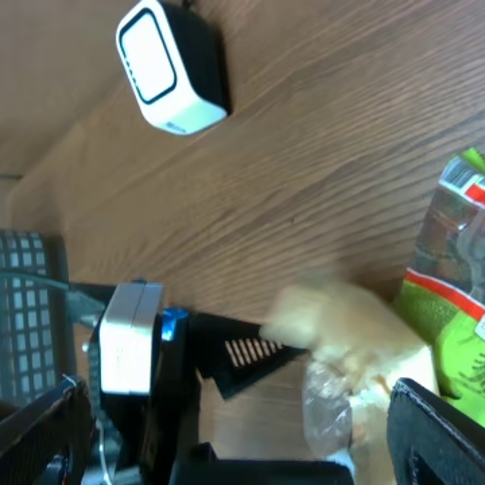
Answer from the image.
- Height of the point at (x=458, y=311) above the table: 4.6 cm.
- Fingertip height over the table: 26.2 cm.
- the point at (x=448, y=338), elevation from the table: 5.2 cm.
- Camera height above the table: 32.4 cm.
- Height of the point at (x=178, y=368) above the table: 17.9 cm.
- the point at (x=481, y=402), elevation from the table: 4.9 cm.
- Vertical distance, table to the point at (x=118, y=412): 22.0 cm.
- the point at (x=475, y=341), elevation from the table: 6.0 cm.
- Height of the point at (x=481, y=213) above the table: 5.3 cm.
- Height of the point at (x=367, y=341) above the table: 7.3 cm.
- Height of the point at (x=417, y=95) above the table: 0.0 cm.
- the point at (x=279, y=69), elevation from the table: 0.0 cm.
